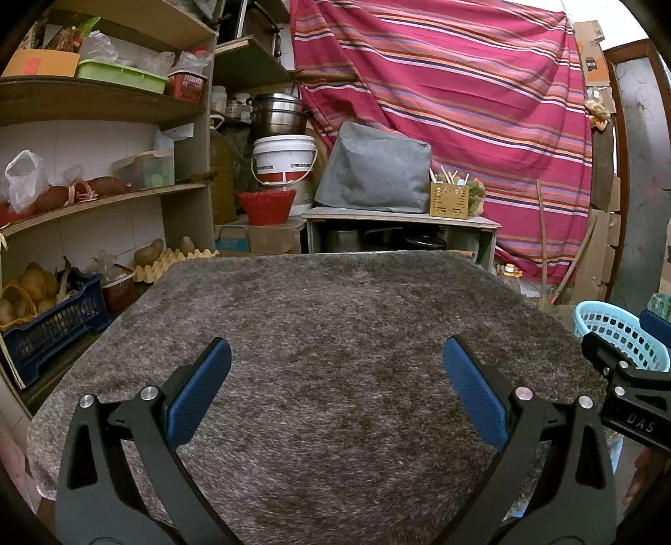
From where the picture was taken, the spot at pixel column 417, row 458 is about 149 mm away.
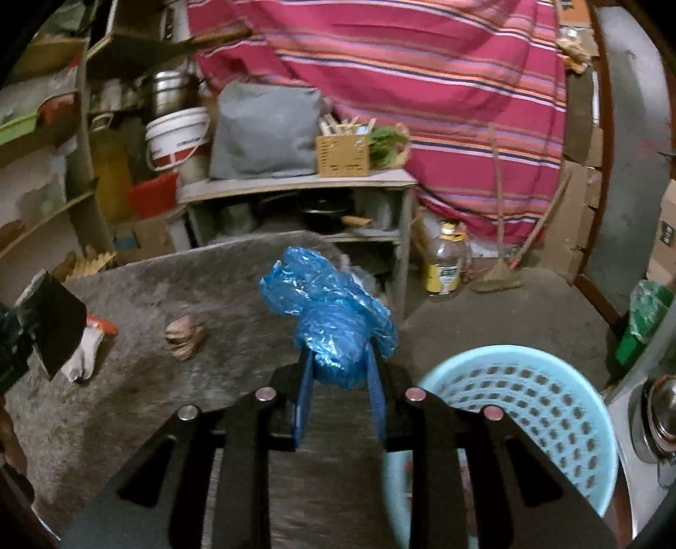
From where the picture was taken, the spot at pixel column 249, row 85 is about 684 mm away.
